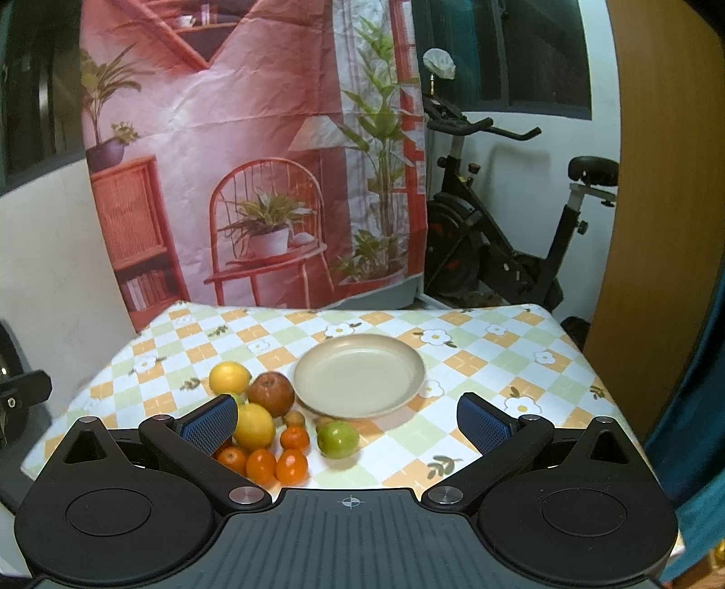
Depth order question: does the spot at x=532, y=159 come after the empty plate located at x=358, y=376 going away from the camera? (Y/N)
Y.

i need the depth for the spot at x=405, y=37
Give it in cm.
Roughly 101.3 centimetres from the viewpoint.

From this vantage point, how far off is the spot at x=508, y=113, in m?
Its depth is about 1.226 metres.

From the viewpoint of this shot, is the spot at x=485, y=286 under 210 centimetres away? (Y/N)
Y.

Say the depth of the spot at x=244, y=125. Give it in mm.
It's 891 millimetres away.

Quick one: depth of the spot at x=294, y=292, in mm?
Close to 1233 millimetres.

